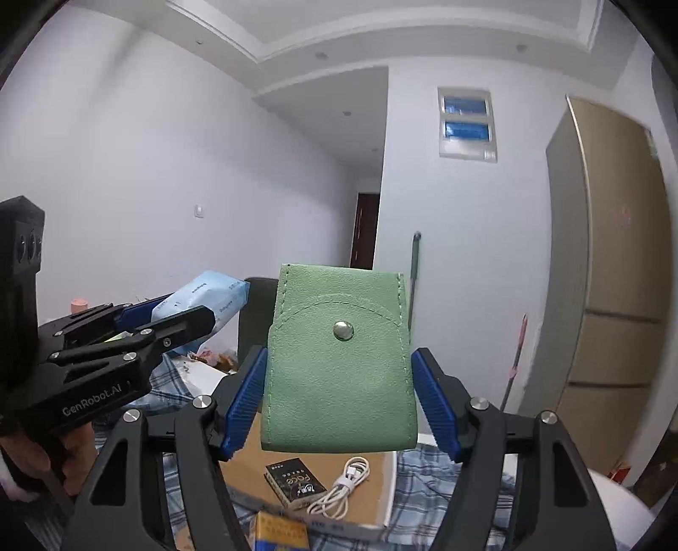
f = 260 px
In the actual world, the surface at (198, 433) is how far from the surface at (323, 359)? [millimeters]
Answer:
Approximately 66 mm.
Give me the range from the camera to the surface at (323, 359). [millimeters]
Answer:
Approximately 115 mm.
Please give distance of the surface at (239, 216) from the surface at (407, 418). [millimeters]
Answer:
Approximately 2243 mm.
